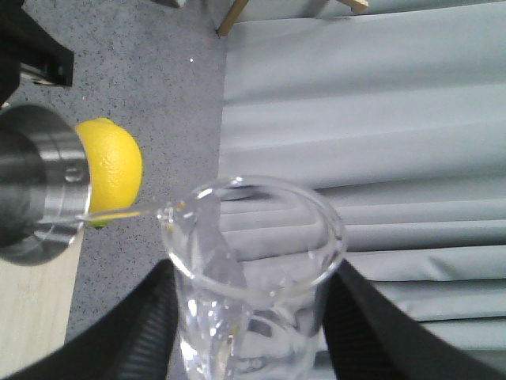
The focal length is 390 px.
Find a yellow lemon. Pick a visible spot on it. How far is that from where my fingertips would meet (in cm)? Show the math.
Where the fingertips would meet: at (258, 287), depth: about 11.7 cm
Yellow lemon: at (113, 152), depth: about 30.1 cm
Ahead = object depth - fingertip depth = 30.1 - 11.7 = 18.4 cm
Right of the fingertips: about -11.1 cm
Down from the fingertips: about -5.4 cm
Total distance = sqrt(ahead^2 + right^2 + down^2) = sqrt(18.4^2 + (-11.1)^2 + (-5.4)^2) = 22.2 cm
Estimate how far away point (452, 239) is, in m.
0.551
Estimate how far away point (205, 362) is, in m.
0.118
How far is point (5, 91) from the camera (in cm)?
14.6
